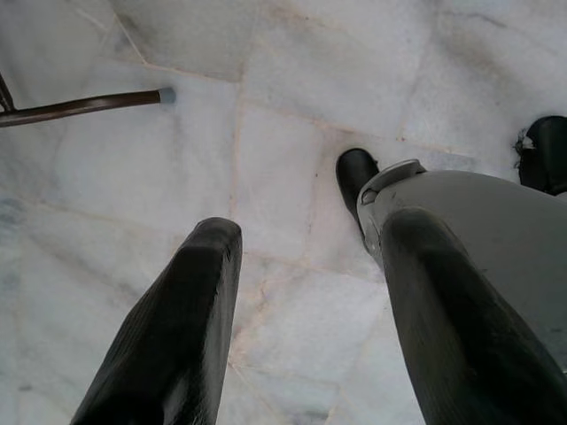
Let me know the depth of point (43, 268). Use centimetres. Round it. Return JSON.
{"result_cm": 71}
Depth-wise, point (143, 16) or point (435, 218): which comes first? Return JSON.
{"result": "point (435, 218)"}
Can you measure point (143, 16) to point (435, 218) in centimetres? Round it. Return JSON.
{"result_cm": 65}
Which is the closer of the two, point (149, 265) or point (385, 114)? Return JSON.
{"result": "point (385, 114)"}
